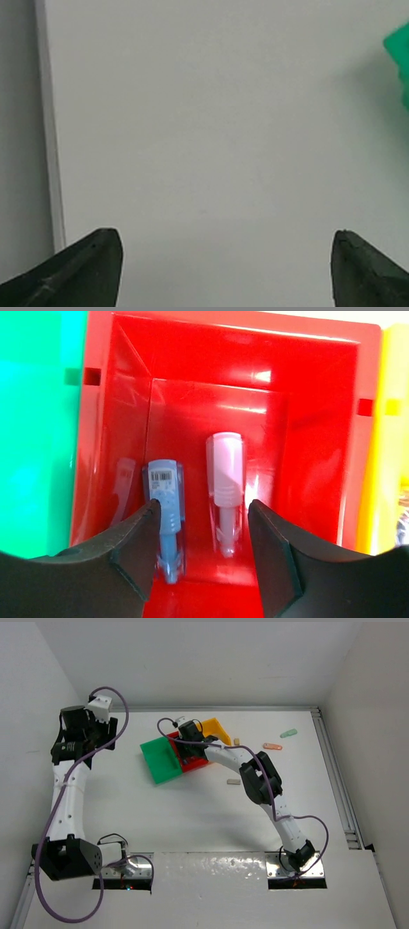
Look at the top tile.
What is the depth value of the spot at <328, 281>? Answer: 15.9in
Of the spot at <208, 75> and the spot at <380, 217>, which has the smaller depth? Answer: The spot at <380, 217>
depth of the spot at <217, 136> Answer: 17.7in
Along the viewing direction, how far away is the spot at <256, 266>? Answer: 16.7in
